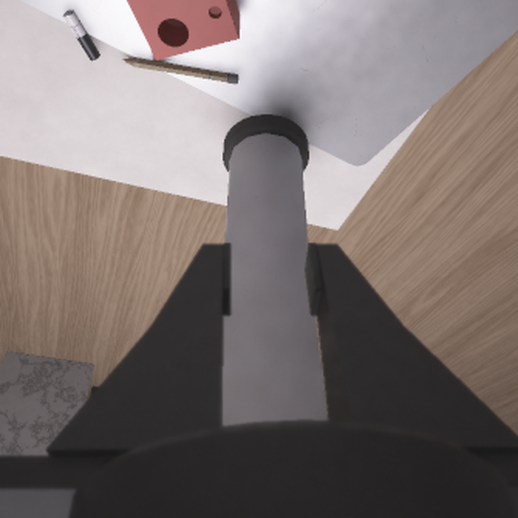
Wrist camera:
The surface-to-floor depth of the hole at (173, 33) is 1.2 inches.
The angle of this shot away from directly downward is 55 degrees.
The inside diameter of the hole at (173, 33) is 1.0 inches.
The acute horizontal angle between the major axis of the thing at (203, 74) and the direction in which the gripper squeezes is 10 degrees.
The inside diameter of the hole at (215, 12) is 0.4 inches.
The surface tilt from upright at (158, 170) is 90 degrees.
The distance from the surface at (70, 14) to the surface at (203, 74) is 4.8 inches.
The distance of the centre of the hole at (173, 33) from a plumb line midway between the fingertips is 5.0 inches.
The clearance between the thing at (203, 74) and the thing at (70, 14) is 0.7 inches.
